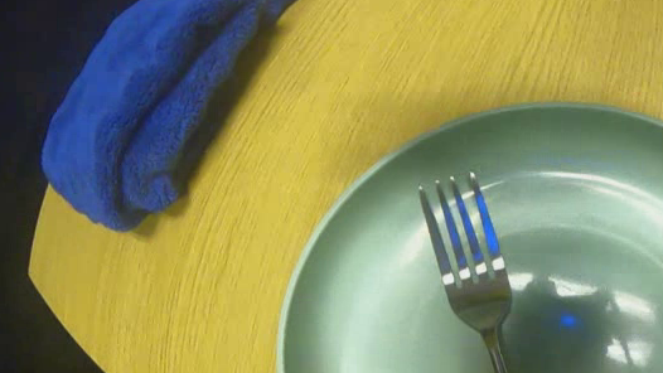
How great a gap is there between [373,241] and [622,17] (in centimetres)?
18.2

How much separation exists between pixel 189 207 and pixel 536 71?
19.4 centimetres

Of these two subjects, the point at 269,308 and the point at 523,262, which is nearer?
the point at 523,262

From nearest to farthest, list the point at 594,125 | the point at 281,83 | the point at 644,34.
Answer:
the point at 594,125, the point at 644,34, the point at 281,83

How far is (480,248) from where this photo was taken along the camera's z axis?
128mm

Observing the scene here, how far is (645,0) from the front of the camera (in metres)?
0.157

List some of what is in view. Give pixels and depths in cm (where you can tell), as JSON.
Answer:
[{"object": "steel fork", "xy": [478, 284], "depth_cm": 12.3}, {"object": "round wooden table", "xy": [622, 9], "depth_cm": 16.0}, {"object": "blue towel", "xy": [149, 91]}]

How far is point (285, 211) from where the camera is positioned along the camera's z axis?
18.7 cm

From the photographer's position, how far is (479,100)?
0.553ft

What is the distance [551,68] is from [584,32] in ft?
0.117

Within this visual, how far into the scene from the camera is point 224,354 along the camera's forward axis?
0.177 meters

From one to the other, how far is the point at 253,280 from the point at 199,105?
0.327 ft

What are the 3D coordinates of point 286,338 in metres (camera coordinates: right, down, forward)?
(-0.020, 0.058, 0.135)

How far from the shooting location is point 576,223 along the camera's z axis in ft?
0.405

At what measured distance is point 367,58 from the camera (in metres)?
0.205

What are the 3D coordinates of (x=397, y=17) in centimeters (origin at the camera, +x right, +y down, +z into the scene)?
(2.6, -10.9, 21.2)

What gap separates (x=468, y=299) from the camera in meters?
0.123

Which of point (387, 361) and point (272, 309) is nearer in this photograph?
point (387, 361)
